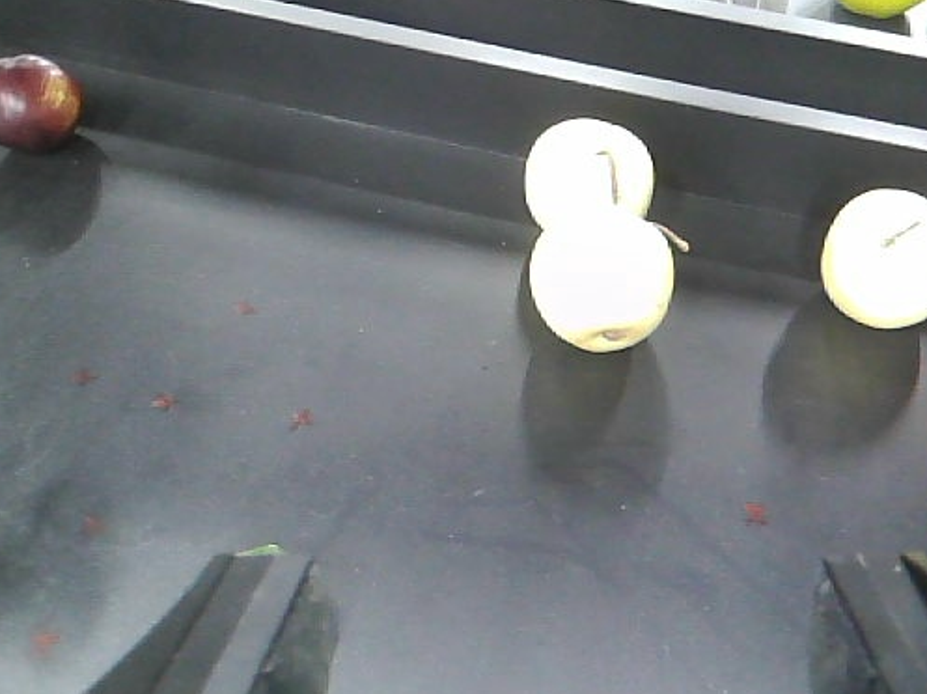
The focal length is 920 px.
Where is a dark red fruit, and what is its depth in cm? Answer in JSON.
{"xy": [27, 103], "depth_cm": 59.1}
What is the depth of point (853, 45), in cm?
67.6
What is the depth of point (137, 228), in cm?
58.6
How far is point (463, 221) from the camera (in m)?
0.619
